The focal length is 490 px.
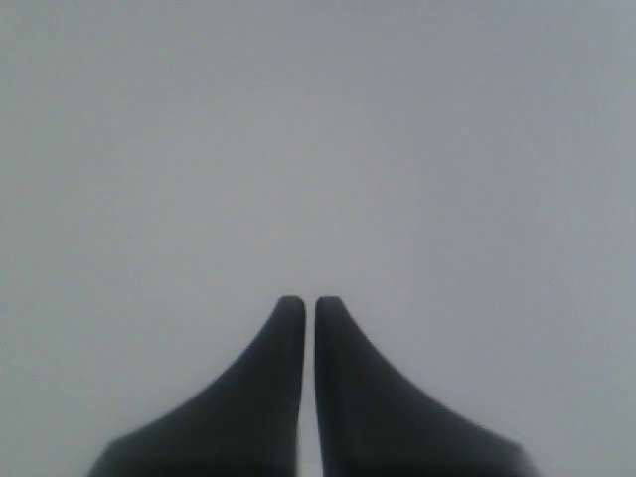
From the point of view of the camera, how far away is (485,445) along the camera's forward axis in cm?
5.8

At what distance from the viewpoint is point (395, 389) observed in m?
0.077

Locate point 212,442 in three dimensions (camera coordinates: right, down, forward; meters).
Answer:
(-0.012, 0.026, 0.056)

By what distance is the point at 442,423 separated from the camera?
65 millimetres

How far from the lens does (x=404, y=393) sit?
0.077 m

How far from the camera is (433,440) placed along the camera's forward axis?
0.188ft

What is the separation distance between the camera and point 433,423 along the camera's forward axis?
0.064 meters

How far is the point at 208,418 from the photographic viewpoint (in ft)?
0.213

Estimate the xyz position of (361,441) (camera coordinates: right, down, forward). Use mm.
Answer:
(5, 26, 56)

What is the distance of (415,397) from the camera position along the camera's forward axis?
0.071 metres

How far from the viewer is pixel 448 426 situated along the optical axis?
6.4 centimetres

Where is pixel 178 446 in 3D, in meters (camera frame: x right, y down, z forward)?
(-0.015, 0.026, 0.055)
